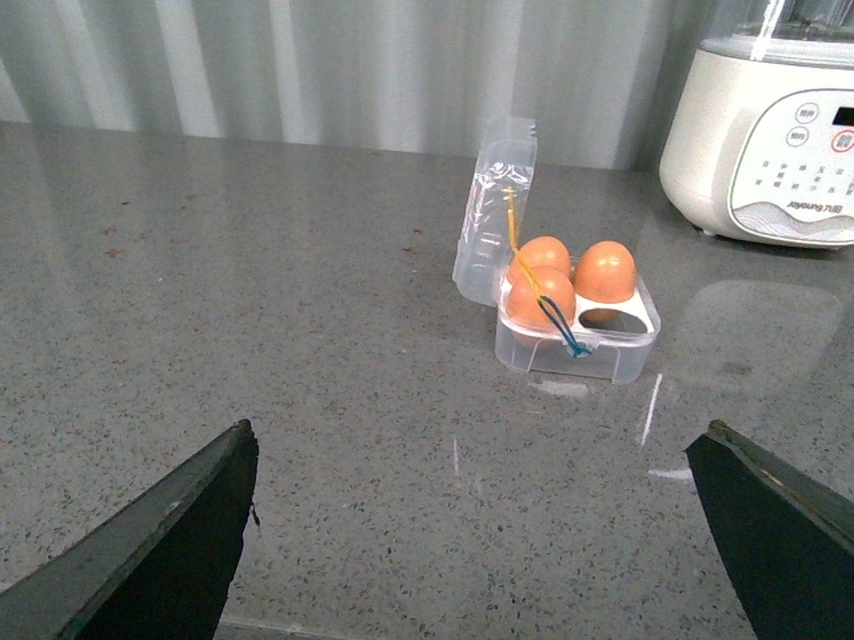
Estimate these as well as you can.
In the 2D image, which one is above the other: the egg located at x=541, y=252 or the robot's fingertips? the egg located at x=541, y=252
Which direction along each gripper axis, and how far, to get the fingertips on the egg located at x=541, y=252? 67 millimetres to the right, 62 millimetres down, 249 millimetres forward
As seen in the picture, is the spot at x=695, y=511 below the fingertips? yes
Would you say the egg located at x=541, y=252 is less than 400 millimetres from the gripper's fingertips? yes
